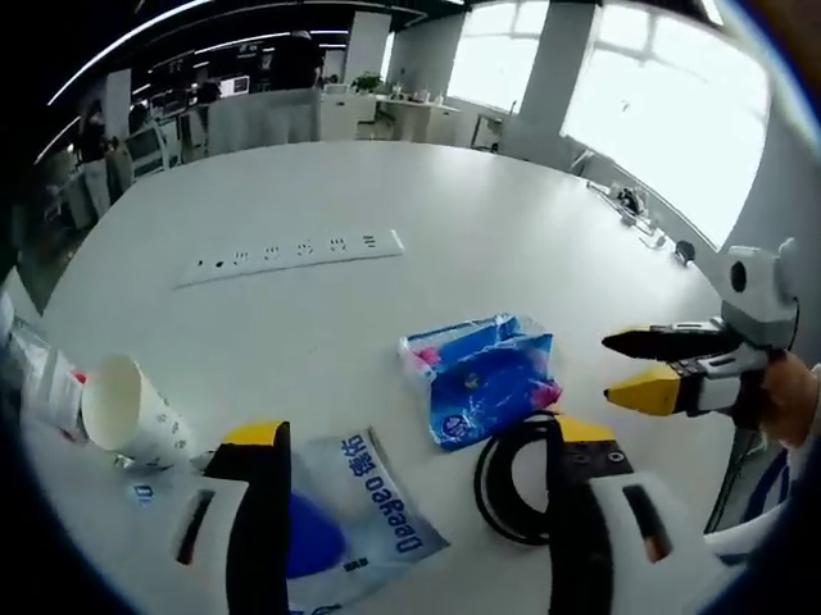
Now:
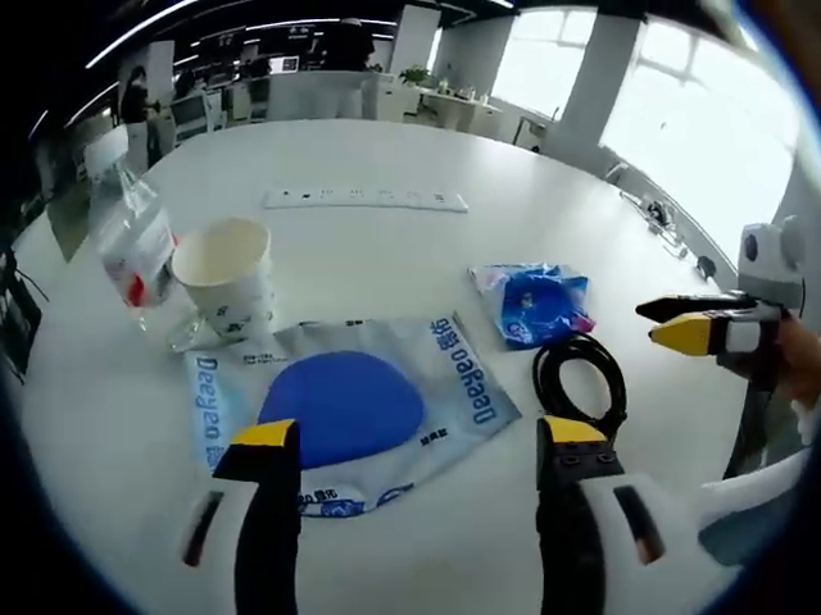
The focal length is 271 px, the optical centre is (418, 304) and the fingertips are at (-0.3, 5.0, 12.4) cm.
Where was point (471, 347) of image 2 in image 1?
[388, 473]
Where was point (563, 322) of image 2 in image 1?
[520, 396]
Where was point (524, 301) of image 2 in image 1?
[467, 383]
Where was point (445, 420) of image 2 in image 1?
[366, 550]
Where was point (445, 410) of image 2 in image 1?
[365, 540]
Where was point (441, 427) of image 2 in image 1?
[362, 556]
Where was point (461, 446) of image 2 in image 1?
[385, 572]
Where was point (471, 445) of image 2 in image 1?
[396, 570]
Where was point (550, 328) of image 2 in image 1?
[503, 408]
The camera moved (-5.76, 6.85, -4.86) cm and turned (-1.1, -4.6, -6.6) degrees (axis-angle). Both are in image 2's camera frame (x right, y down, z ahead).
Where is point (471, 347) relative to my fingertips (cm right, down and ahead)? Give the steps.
Same point in image 1: (388, 473)
Lens distortion: too large to triangulate
Estimated depth ≈ 19.8 cm
Right of the camera = (x - centre x) · depth / focal length = (471 - 418) · 19.8 / 271 = 3.9 cm
Down from the camera = (y - centre y) · depth / focal length = (347 - 304) · 19.8 / 271 = 3.1 cm
Offset = (right, down, depth) - fingertips = (3.9, 3.1, 19.8) - (-0.3, 5.0, 12.4) = (4.2, -1.9, 7.4) cm
Between the fingers? no
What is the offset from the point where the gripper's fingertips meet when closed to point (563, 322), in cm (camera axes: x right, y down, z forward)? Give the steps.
Same point in image 1: (520, 396)
Lens distortion: too large to triangulate
Estimated depth ≈ 25.3 cm
Right of the camera ≈ 15.1 cm
Down from the camera ≈ 1.8 cm
Offset = (right, down, depth) - fingertips = (15.1, 1.8, 25.3) - (-0.3, 5.0, 12.4) = (15.4, -3.2, 12.9) cm
Between the fingers? no
